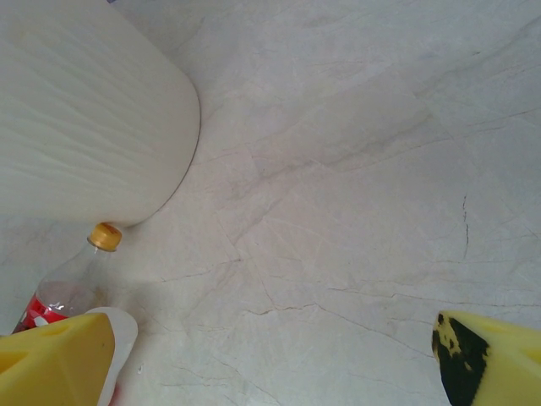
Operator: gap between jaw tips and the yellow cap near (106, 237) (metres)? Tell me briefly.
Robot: 0.311 m in a straight line.
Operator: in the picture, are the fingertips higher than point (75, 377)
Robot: Yes.
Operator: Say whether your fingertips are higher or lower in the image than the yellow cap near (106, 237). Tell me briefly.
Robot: The fingertips are lower in the image.
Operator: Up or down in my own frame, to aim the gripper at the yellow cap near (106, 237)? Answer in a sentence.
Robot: To aim directly at the yellow cap near (106, 237), the end effector must shift, in its own frame, down.
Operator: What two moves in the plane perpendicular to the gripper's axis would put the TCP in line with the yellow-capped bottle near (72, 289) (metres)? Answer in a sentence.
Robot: Move 0.215 m to the left and 0.171 m down.
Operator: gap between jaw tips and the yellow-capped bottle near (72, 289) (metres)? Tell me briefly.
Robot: 0.348 m in a straight line.
